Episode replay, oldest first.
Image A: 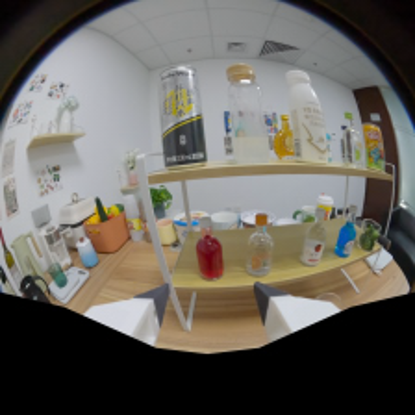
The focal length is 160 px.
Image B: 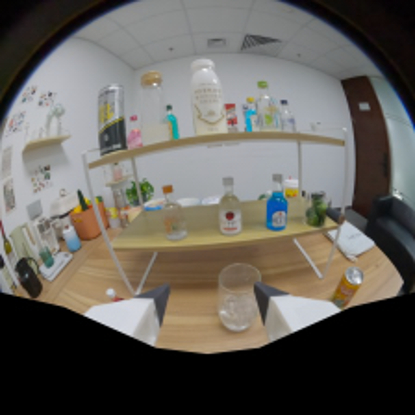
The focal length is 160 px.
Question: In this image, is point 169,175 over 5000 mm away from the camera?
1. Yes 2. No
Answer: 2. No

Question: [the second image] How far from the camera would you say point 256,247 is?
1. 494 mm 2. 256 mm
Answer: 1. 494 mm

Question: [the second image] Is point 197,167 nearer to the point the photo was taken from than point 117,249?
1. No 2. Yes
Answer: 1. No

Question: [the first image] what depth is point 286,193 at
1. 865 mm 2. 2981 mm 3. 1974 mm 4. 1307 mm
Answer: 3. 1974 mm

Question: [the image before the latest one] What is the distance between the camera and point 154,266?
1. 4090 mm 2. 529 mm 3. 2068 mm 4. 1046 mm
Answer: 2. 529 mm

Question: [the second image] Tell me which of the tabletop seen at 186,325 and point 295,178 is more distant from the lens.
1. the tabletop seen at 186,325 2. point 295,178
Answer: 2. point 295,178

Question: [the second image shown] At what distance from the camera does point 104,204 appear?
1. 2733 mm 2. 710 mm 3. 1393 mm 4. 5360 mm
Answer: 2. 710 mm

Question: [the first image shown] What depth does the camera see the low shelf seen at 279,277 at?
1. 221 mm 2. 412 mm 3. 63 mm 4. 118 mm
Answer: 1. 221 mm

